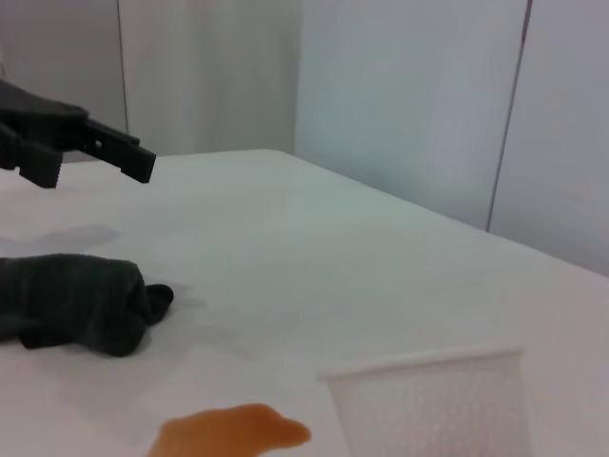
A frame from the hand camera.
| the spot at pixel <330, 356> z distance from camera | 339 millimeters. |
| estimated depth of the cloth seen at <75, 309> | 329 millimeters. |
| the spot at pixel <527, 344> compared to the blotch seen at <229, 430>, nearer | The blotch seen at <229, 430>. |
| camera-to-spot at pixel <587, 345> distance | 371 millimeters. |
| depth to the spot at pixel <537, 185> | 564 millimeters. |
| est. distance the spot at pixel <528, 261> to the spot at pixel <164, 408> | 342 millimeters. |
